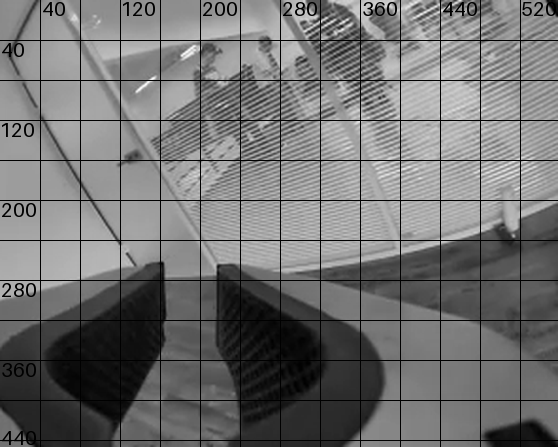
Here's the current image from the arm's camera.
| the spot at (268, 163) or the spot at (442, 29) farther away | The spot at (268, 163) |
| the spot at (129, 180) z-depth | 1.55 m |
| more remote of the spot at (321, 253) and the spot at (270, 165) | The spot at (321, 253) |
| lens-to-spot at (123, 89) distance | 1.16 m |
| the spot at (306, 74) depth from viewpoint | 0.96 m |
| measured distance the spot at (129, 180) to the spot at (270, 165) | 0.91 m |
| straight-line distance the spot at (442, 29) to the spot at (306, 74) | 0.49 m |
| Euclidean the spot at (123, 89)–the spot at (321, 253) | 1.29 m |
